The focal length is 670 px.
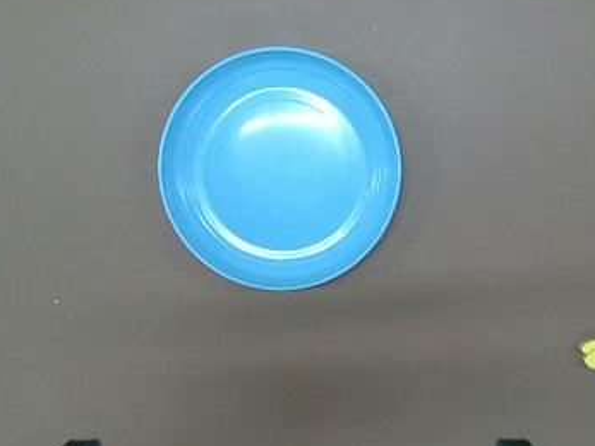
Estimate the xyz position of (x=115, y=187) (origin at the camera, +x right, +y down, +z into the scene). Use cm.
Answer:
(-15.5, -3.1, 58.1)

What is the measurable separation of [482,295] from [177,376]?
10.80 inches

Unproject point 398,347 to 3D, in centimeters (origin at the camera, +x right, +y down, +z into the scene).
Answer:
(8.8, 10.7, 57.4)

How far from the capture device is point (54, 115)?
579mm

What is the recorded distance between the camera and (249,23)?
21.93 inches

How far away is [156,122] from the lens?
22.52 inches

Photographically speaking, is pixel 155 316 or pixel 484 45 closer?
pixel 484 45

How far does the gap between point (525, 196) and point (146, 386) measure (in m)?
0.368

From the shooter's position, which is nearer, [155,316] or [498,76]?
[498,76]

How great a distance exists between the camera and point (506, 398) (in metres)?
0.571

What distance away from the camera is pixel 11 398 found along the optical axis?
60.8cm

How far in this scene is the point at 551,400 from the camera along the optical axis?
56.7 centimetres

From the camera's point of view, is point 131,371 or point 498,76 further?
point 131,371

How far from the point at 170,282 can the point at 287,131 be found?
0.541ft

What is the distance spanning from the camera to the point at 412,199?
0.560 metres

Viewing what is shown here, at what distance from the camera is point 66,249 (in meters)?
0.590

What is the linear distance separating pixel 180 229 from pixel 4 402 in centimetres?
22.9

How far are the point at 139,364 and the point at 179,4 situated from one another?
12.27 inches

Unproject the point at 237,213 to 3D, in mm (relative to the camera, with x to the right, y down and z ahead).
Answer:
(-50, -8, 567)

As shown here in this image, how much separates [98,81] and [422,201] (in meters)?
0.294

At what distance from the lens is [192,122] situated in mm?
554
